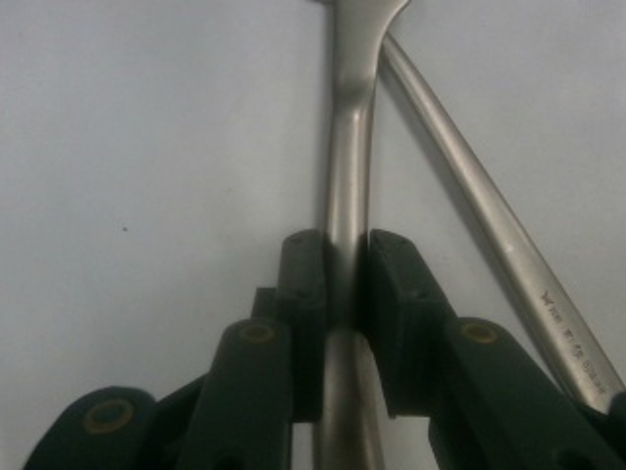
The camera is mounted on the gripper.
What's the camera depth reading for the spot at <225, 22> in centimeters?
11.6 centimetres
Tell me how far it is between the spot at <30, 378> and the spot at <478, 208>. Give it in centimeters.
12.5 centimetres
How far back from the lens is the spot at <525, 73> in centimeters?
11.8 centimetres
